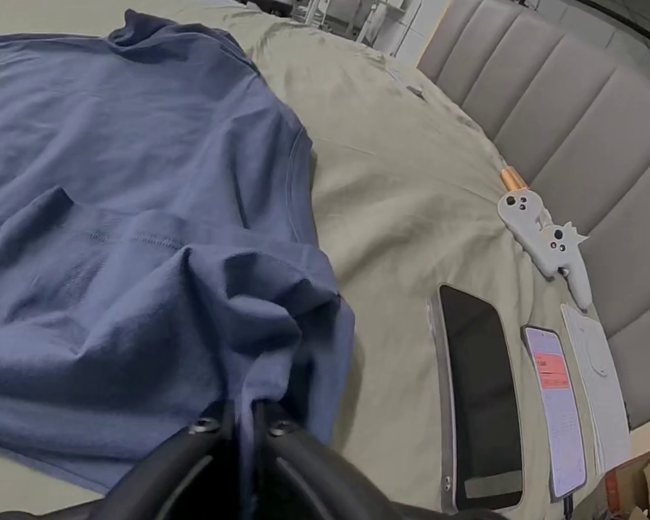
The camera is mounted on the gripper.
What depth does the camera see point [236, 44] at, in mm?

358 mm

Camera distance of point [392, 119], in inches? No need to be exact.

18 in

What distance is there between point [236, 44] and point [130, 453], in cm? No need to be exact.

45 cm

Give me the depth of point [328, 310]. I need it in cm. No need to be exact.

15 cm

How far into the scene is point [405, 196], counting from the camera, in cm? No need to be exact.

32 cm

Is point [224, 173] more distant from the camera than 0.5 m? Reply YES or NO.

NO

